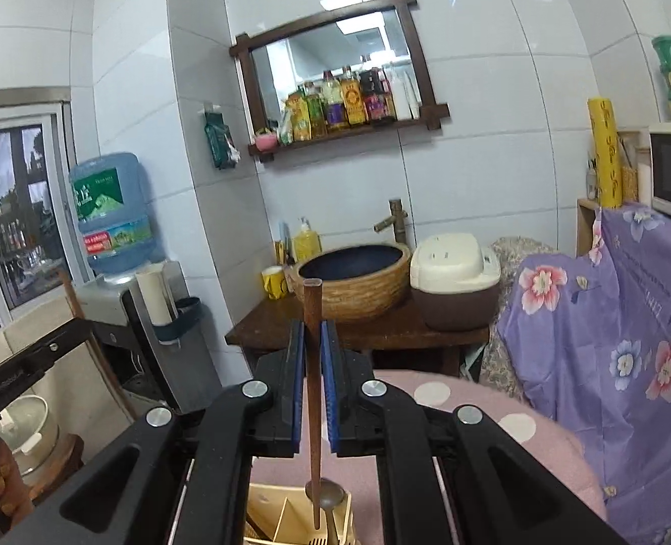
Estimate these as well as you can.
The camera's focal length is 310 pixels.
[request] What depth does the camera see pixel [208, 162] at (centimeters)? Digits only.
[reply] 92.1
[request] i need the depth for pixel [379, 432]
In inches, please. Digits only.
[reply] 2.7
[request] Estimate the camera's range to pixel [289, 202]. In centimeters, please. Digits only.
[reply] 122.2
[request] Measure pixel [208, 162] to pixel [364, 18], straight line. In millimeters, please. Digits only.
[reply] 800
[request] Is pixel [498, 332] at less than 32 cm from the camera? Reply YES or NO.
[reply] NO.
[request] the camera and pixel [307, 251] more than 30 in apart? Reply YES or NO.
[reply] YES.
